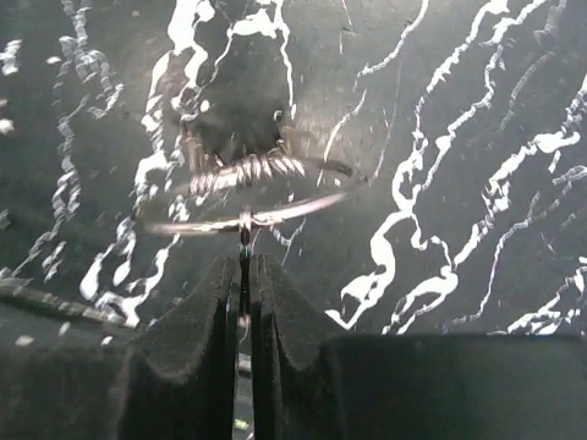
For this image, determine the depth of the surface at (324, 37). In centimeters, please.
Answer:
Approx. 21.9 cm.
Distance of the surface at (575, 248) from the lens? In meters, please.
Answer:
Approx. 0.296 m.
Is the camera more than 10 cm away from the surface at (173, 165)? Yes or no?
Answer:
Yes.
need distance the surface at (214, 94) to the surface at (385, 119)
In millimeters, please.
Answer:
Approx. 86 mm.
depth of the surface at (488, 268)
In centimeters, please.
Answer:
Approx. 29.7 cm.
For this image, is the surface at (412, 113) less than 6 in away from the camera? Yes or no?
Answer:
No.
